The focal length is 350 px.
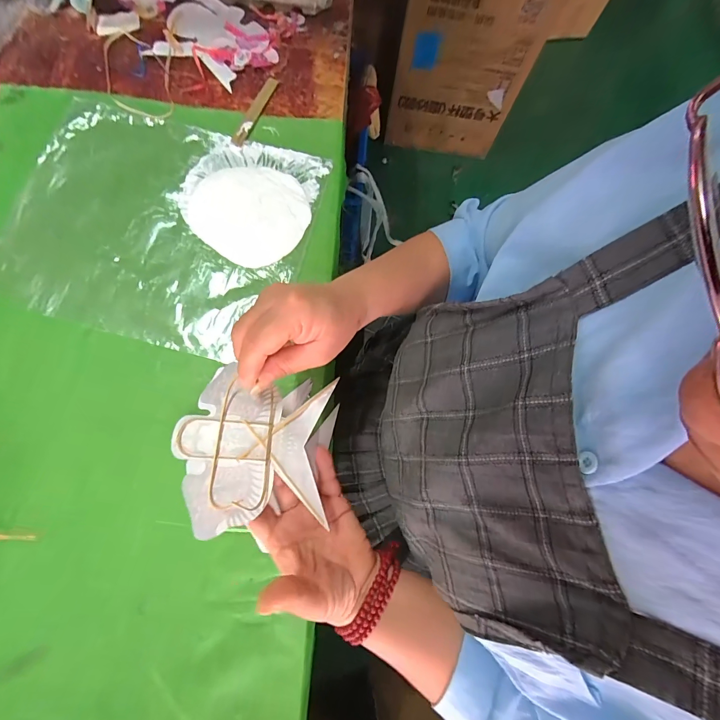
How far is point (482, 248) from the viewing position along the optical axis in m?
0.348

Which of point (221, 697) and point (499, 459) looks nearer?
point (499, 459)

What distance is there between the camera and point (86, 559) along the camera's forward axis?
1.095 feet

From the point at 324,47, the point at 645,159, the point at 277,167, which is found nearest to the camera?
the point at 645,159

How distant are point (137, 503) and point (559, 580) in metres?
0.371

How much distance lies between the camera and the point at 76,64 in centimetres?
47.7

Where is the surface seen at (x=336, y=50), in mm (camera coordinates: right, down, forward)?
(-34, -451, 510)

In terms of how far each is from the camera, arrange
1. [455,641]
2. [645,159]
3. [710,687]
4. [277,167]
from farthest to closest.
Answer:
1. [277,167]
2. [455,641]
3. [645,159]
4. [710,687]

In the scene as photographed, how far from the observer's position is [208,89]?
0.477m

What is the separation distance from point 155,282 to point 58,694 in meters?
0.396

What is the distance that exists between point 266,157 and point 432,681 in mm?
574

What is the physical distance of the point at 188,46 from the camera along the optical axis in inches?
19.23

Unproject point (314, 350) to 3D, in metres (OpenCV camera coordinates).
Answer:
(-0.035, -0.007, 0.275)

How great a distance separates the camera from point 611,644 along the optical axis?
0.574 ft

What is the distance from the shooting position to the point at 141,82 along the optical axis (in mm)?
472

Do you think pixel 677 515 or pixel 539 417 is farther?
pixel 539 417

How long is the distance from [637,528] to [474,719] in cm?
21.4

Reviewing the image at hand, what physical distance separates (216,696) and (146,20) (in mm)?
838

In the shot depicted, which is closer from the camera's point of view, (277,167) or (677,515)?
(677,515)

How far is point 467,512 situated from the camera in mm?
245

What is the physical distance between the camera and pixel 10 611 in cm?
31.8

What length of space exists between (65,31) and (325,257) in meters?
0.505

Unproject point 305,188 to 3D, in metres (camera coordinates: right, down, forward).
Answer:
(-0.069, -0.220, 0.448)
